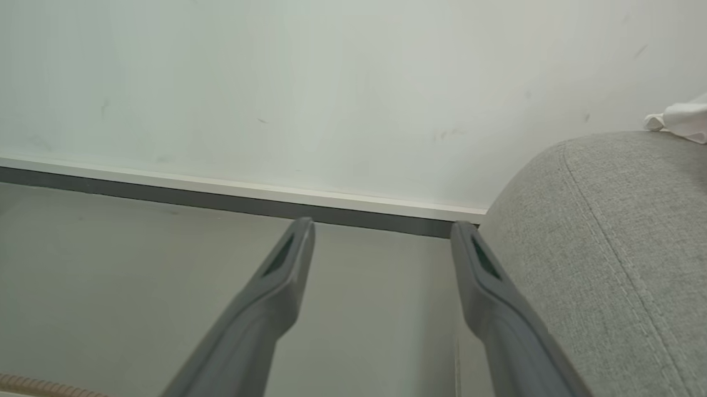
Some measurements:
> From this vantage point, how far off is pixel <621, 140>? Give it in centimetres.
About 24.2 centimetres
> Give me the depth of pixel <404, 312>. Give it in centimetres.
About 51.9 centimetres
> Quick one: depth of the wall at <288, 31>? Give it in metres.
About 0.491 metres
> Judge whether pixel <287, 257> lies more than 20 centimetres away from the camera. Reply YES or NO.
NO
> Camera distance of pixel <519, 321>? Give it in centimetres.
About 7.0 centimetres
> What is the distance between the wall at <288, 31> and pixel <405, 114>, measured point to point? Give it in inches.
About 7.8 inches
